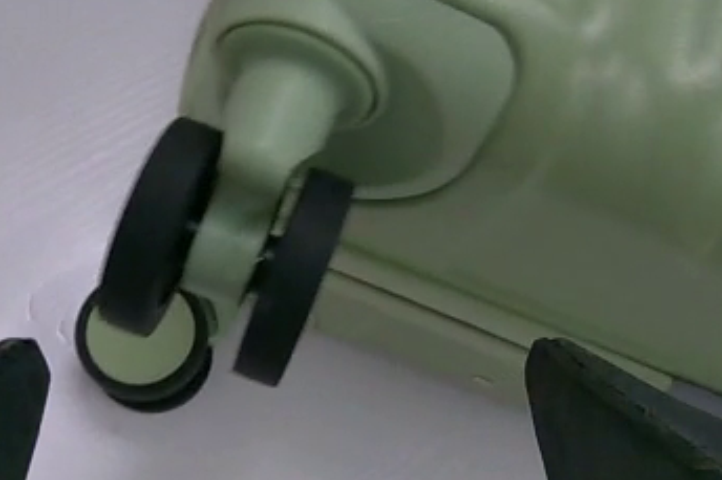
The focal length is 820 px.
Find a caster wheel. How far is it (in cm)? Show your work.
Location: (152, 374)
Edge pixels: (76, 352), (210, 352)
Size in the image = 210 − 76 = 134 px
Actual size ≈ 5.9 cm
Depth = focal length × actual size / size in the image = 820 × 5.9 / 134 = 36.1 cm
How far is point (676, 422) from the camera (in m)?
0.097
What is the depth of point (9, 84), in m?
0.412
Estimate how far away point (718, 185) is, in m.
0.202
